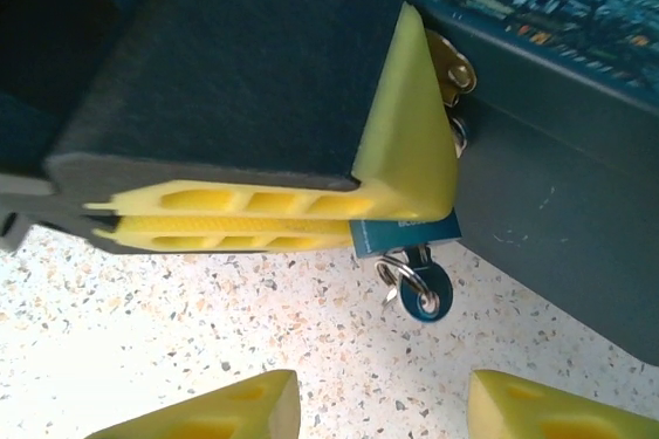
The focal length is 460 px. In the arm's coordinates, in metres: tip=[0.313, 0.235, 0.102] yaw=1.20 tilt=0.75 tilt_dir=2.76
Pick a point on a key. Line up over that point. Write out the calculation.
Key: pixel (420, 288)
Where the gripper would land: (380, 376)
Error right in the image ≈ 0.008 m
Error up in the image ≈ 0.021 m
Image right, in the arm's axes = (cos(yaw), sin(yaw)) = (cos(1.20), sin(1.20)) = (0.362, 0.932)
Image up, in the arm's axes = (-sin(yaw), cos(yaw)) = (-0.932, 0.362)
Move = error right × image right + error up × image up = 0.008 × (0.362, 0.932) + 0.021 × (-0.932, 0.362) = (-0.017, 0.015) m
New position = tip + move = (0.313, 0.235) + (-0.017, 0.015) = (0.296, 0.250) m
Length of the move = √((-0.017)² + 0.015²) = 0.023 m
Lined up already (within 0.02 m)? 0.023 ≥ 0.02, so no
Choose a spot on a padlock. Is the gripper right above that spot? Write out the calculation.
Padlock: pixel (393, 239)
Where the gripper would land: (380, 376)
Error right in the image ≈ 0.002 m
Error up in the image ≈ 0.030 m
Image right, in the arm's axes = (cos(yaw), sin(yaw)) = (cos(1.20), sin(1.20)) = (0.362, 0.932)
Image up, in the arm's axes = (-sin(yaw), cos(yaw)) = (-0.932, 0.362)
Move = error right × image right + error up × image up = 0.002 × (0.362, 0.932) + 0.030 × (-0.932, 0.362) = (-0.027, 0.013) m
New position = tip + move = (0.313, 0.235) + (-0.027, 0.013) = (0.286, 0.248) m
Length of the move = √((-0.027)² + 0.013²) = 0.030 m
Lined up (within 0.02 m)? 0.030 ≥ 0.02, so no
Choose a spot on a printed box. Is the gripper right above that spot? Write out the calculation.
Printed box: pixel (585, 206)
Where the gripper would land: (380, 376)
Error right in the image ≈ 0.048 m
Error up in the image ≈ 0.040 m
Image right, in the arm's axes = (cos(yaw), sin(yaw)) = (cos(1.20), sin(1.20)) = (0.362, 0.932)
Image up, in the arm's axes = (-sin(yaw), cos(yaw)) = (-0.932, 0.362)
Move = error right × image right + error up × image up = 0.048 × (0.362, 0.932) + 0.040 × (-0.932, 0.362) = (-0.020, 0.059) m
New position = tip + move = (0.313, 0.235) + (-0.020, 0.059) = (0.293, 0.294) m
Length of the move = √((-0.020)² + 0.059²) = 0.062 m
Lined up (within 0.02 m)? 0.062 ≥ 0.02, so no
